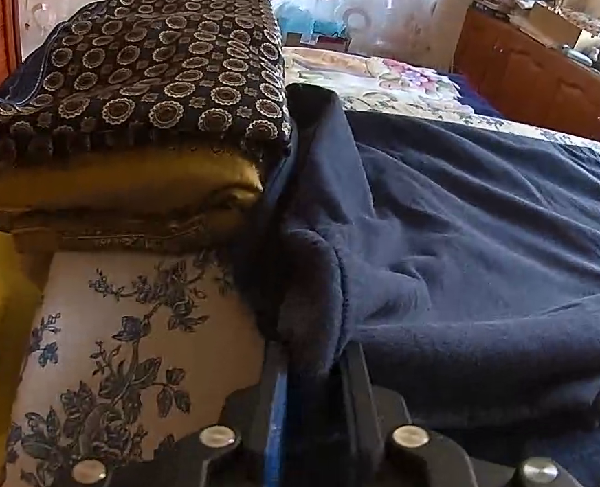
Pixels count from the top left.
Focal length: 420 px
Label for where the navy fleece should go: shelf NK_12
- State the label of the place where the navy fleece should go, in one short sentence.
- The navy fleece should go to shelf NK_12.
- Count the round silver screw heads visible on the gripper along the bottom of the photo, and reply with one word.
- Four
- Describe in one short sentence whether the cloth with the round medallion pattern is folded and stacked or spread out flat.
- It is folded and stacked on top of a gold-coloured cloth.
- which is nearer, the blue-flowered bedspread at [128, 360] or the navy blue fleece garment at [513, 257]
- The blue-flowered bedspread
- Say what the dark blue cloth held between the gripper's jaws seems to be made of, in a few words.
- Soft fleece fabric
